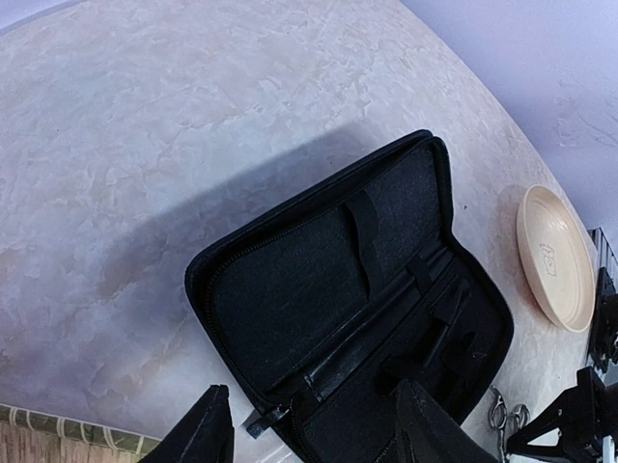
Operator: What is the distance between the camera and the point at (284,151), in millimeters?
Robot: Around 260 mm.
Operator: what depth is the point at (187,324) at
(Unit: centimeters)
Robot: It's about 18.5 cm away.
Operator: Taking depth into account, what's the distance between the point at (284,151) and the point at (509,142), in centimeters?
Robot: Around 37.9 cm.
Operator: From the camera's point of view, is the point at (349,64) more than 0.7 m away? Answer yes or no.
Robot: No
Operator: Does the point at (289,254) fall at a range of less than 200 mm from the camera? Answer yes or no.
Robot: Yes
